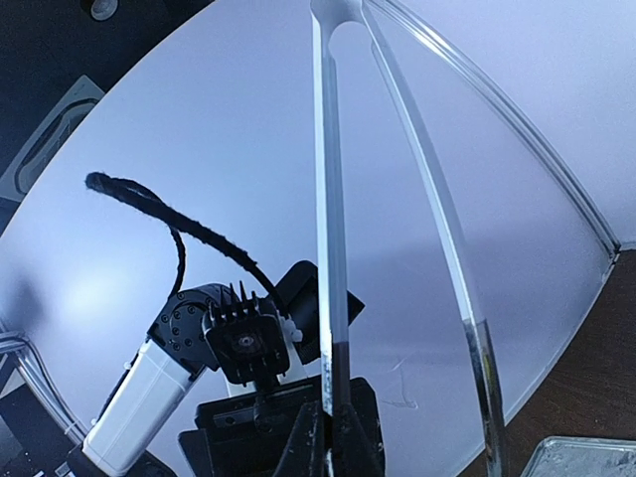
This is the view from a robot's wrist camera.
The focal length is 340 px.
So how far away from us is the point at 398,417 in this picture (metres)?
Approximately 0.501 m.

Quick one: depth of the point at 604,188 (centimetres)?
It's 47.0 cm away.

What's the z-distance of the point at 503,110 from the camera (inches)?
Looks like 21.5 in.

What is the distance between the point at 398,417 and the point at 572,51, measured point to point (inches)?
Looks like 25.2 in.

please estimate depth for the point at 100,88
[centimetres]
Close to 127.3 cm.

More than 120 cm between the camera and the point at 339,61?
No

